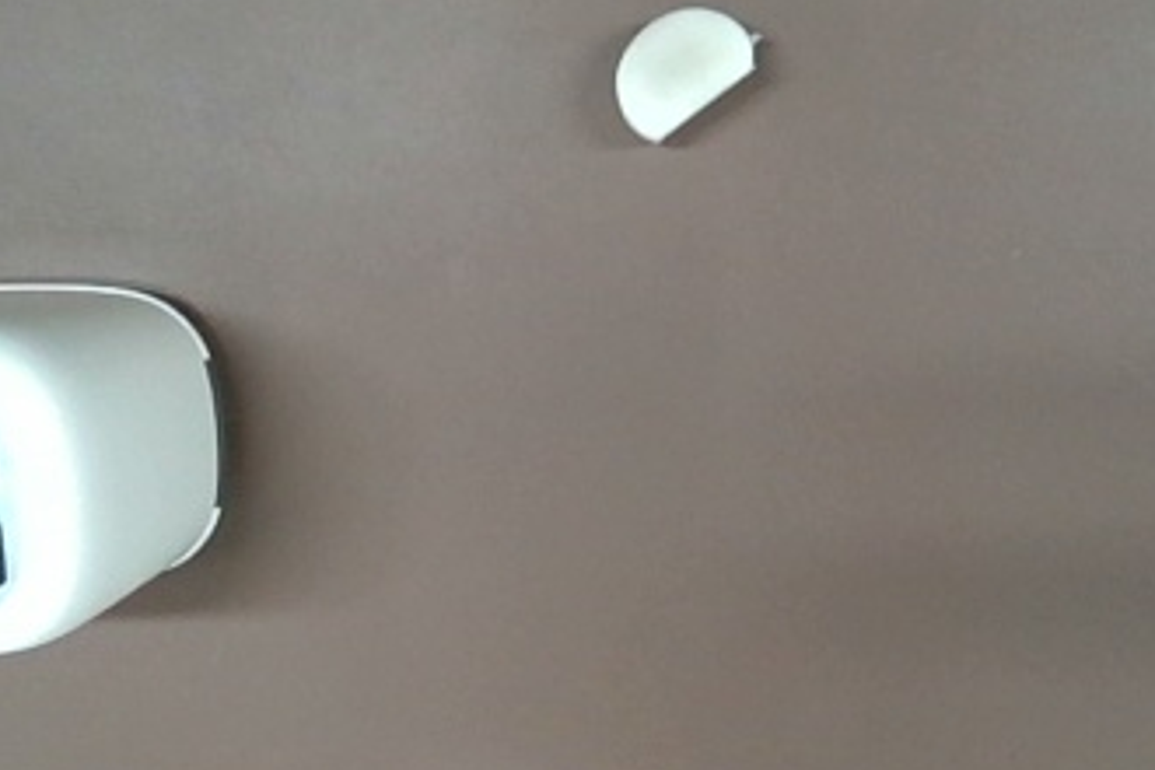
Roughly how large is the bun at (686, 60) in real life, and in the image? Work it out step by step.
Physical size ~ 6.3 cm
Edge pixels: (620, 113), (735, 21)
Apparent size = sqrt((735 - 620)**2 + (113 - 21)**2) = 147 px
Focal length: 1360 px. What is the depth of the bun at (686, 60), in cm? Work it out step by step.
Distance = focal length * physical size / apparent size = 1360 * 6.3 / 147 = 58.3 cm
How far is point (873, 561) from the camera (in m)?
0.642
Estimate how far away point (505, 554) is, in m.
0.648
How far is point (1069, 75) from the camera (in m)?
0.601
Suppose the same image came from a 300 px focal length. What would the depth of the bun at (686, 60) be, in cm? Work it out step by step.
Distance = focal length * physical size / apparent size = 300 * 6.3 / 147 = 12.9 cm
